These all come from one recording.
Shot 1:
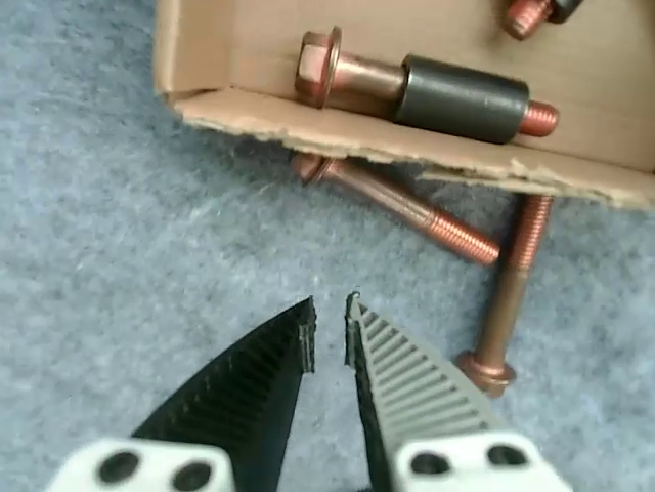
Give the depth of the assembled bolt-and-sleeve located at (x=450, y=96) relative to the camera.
That's 121 mm.
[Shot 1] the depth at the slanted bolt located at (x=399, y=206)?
About 144 mm from the camera.
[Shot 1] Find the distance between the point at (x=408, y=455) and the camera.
76 mm or so.
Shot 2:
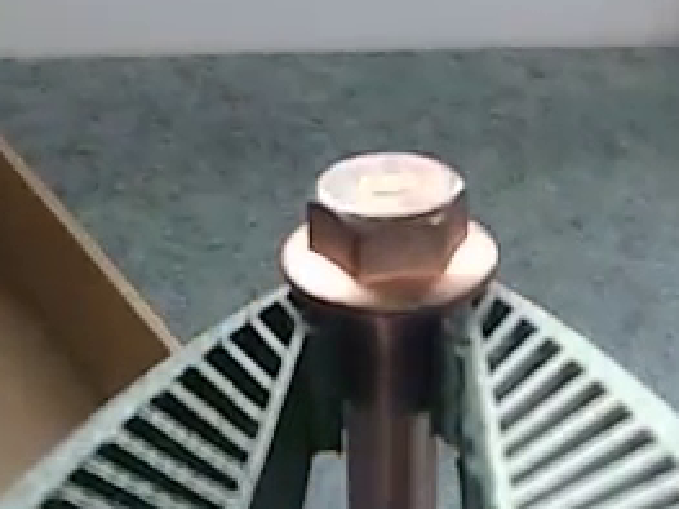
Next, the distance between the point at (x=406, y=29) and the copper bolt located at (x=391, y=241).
My estimate is 505 mm.
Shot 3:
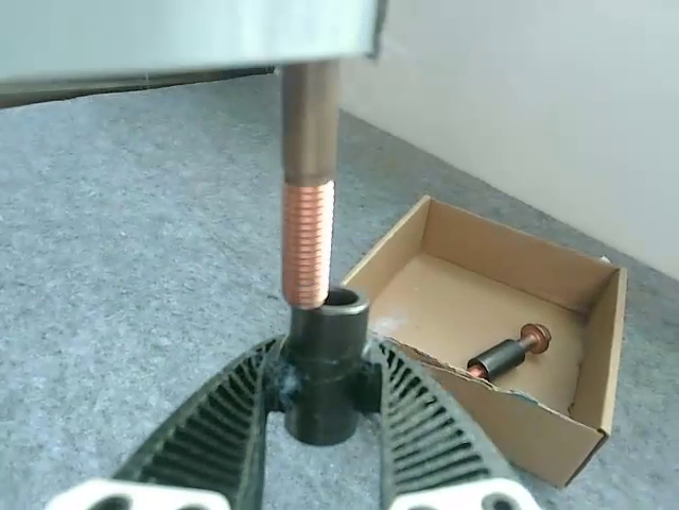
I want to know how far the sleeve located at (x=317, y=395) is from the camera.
Looks like 105 mm.
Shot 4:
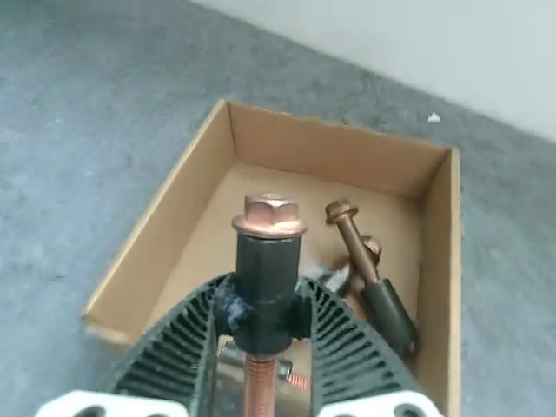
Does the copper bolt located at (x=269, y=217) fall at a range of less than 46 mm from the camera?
no
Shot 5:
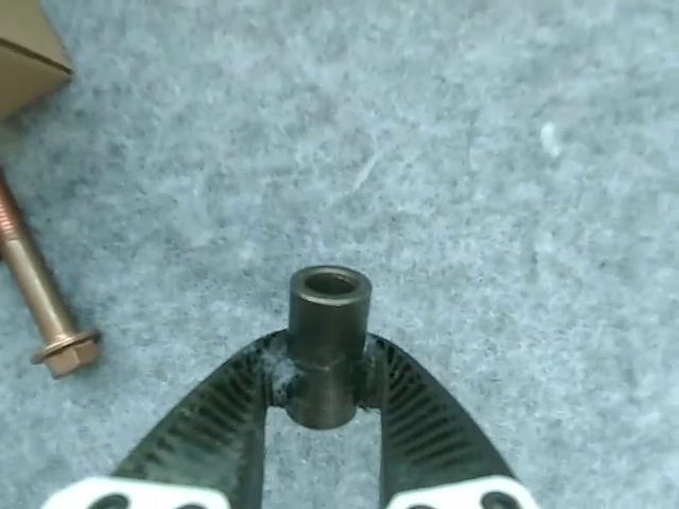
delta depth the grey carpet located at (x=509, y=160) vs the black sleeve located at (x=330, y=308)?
About 41 mm.
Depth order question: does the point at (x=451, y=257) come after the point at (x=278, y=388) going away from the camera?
yes
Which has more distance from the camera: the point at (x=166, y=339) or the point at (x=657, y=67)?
That's the point at (x=166, y=339).
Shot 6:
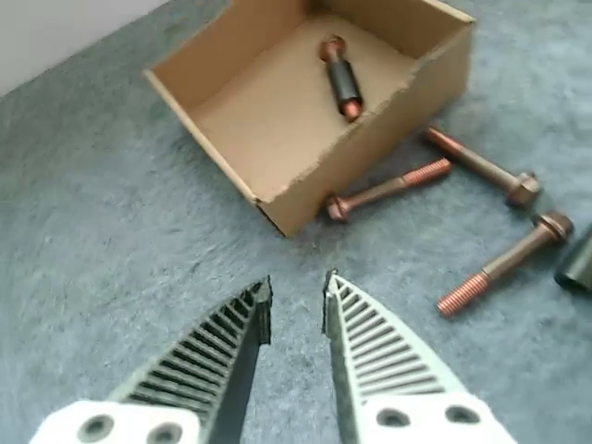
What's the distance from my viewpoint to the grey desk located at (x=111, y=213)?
I'd say 319 mm.
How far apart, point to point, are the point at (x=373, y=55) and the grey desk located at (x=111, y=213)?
approx 226 mm
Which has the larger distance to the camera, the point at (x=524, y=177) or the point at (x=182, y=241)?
The point at (x=182, y=241) is further away.
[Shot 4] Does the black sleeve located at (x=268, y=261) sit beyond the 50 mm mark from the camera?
yes
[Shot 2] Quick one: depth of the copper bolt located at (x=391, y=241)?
It's about 118 mm away.
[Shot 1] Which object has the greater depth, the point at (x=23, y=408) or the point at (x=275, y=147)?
The point at (x=23, y=408), I'd say.
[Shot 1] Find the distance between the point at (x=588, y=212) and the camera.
I'd say 158 mm.
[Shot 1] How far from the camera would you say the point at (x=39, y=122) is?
Depth: 137 mm.
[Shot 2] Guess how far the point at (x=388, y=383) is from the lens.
The camera is 120 mm from the point at (x=388, y=383).
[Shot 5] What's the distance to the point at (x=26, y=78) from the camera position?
The camera is 139 mm from the point at (x=26, y=78).
